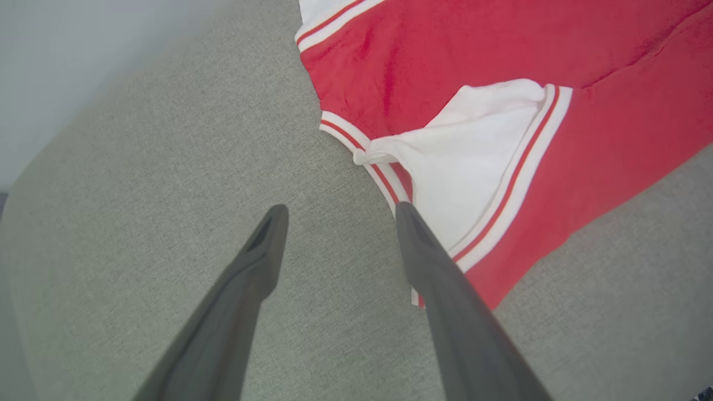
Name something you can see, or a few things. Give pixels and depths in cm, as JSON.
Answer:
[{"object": "collar", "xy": [362, 147], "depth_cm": 21.1}]

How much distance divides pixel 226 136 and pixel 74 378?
0.258m

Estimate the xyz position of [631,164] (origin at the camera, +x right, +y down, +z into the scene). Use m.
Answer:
(0.200, -0.020, 0.190)

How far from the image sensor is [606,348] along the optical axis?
0.181 m

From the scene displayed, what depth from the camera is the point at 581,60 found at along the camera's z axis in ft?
0.684

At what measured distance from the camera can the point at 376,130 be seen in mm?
213

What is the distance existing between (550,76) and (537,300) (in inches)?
6.69

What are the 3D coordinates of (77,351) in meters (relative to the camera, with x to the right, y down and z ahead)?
(-0.250, 0.143, 0.227)

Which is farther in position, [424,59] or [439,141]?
[424,59]

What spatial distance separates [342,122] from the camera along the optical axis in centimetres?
21.8

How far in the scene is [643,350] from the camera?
0.180m

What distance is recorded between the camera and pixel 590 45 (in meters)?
0.210

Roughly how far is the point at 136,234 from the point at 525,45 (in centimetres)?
36.5

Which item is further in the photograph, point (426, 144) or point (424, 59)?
point (424, 59)

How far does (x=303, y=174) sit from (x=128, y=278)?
0.177m

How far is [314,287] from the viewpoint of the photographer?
20.2cm

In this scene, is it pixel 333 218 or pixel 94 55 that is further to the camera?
pixel 94 55

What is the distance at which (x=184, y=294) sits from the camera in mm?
215
